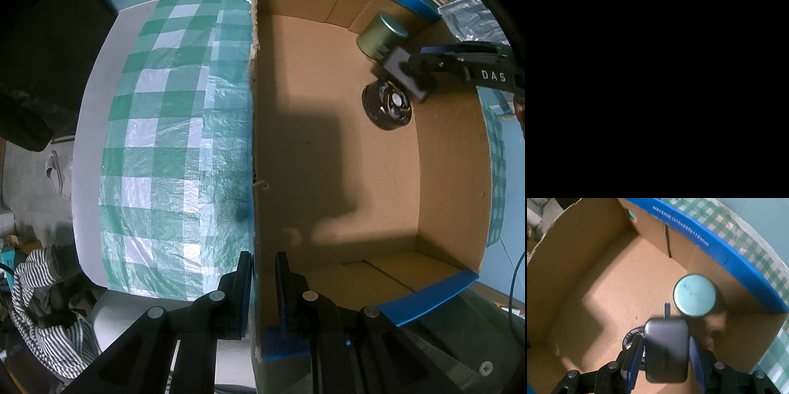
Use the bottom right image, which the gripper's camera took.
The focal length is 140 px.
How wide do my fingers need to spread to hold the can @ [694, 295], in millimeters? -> roughly 40 mm
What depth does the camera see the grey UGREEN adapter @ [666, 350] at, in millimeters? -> roughly 122 mm
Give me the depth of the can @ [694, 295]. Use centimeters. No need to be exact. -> roughly 12 cm
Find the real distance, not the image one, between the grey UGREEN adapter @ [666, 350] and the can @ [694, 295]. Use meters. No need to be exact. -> roughly 0.06 m
